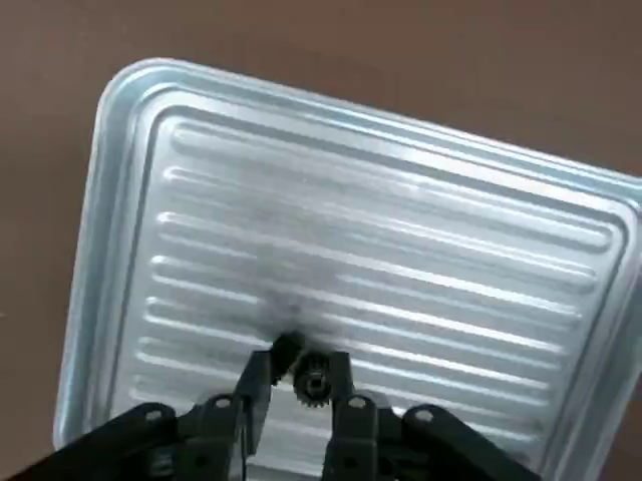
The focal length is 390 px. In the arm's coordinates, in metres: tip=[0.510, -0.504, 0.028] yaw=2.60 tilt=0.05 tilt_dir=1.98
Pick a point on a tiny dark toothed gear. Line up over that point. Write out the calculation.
Tiny dark toothed gear: at (311, 381)
Going straight down, the gripper lands at: (303, 344)
Offset right in the image ≈ 0.002 m
Offset up in the image ≈ -0.014 m
Image right, in the arm's axes = (cos(yaw), sin(yaw)) = (cos(2.60), sin(2.60)) = (-0.857, 0.516)
Image up, in the arm's axes = (-sin(yaw), cos(yaw)) = (-0.516, -0.857)
Move = offset right × image right + offset up × image up = 0.002 × (-0.857, 0.516) + (-0.014) × (-0.516, -0.857) = (0.006, 0.013) m
New position = tip + move = (0.510, -0.504) + (0.006, 0.013) = (0.516, -0.491) m
Distance to move = √(0.006² + 0.013²) = 0.014 m
Lined up before the move (within 0.02 m)? 0.014 < 0.02, so yes
